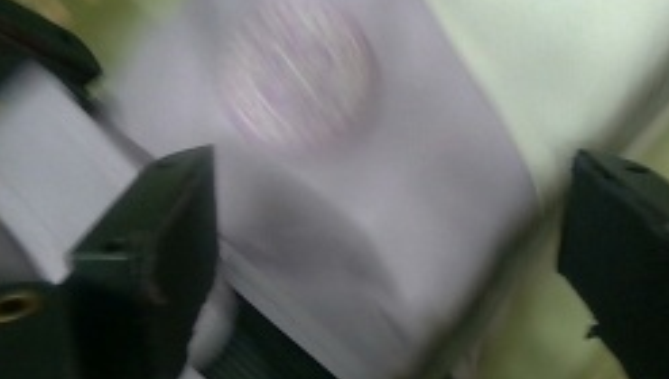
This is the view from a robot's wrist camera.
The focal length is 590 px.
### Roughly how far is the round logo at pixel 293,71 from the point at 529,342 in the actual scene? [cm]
9.2

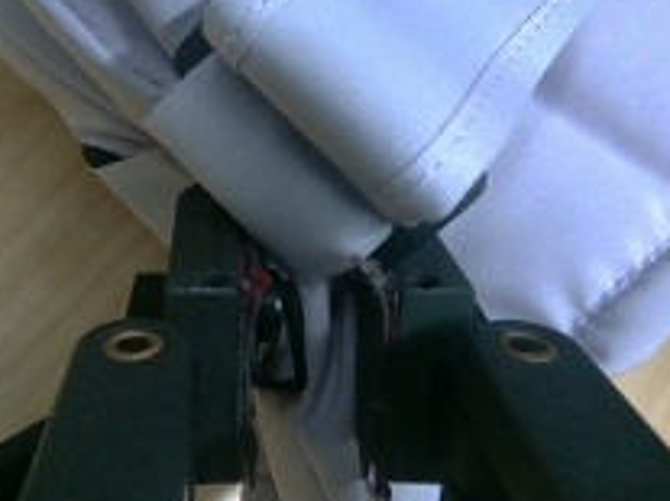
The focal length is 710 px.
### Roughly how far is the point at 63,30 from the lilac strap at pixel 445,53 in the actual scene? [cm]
4.6

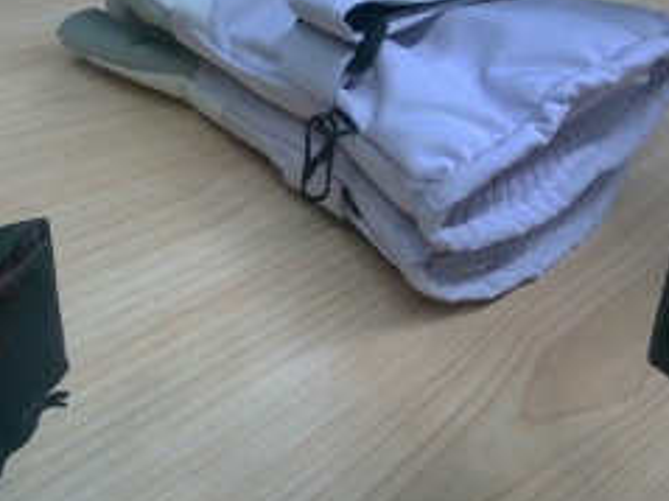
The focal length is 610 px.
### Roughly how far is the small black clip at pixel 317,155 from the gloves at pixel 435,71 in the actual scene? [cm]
4.2

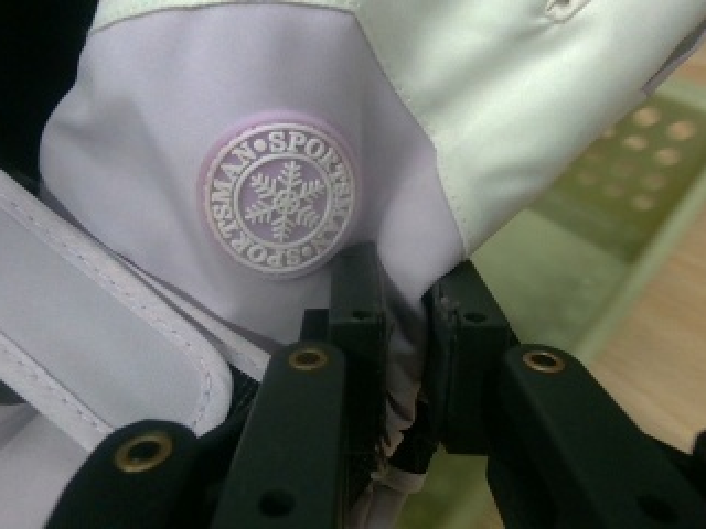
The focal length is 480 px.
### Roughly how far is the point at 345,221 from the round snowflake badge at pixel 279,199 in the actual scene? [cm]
1.4

